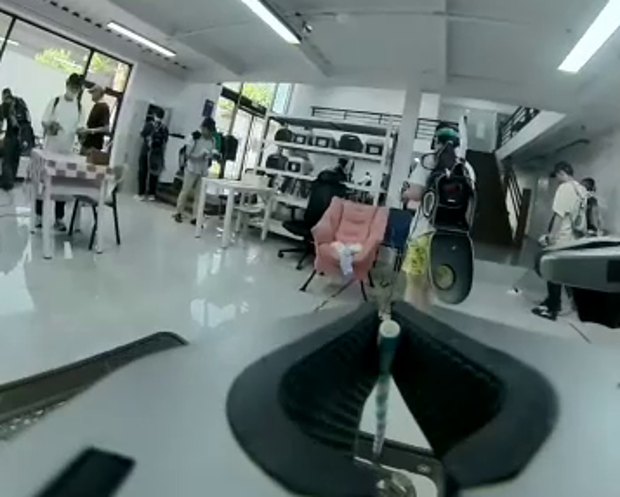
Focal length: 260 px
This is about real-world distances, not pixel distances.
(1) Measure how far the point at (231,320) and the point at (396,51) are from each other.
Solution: 349 cm.
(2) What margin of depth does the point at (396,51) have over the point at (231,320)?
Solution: 64 cm.
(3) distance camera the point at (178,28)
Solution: 312 cm.
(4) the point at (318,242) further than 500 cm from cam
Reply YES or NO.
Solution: NO.
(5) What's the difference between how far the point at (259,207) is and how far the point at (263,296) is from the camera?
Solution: 159 cm.
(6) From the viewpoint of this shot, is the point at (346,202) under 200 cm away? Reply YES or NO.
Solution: NO.
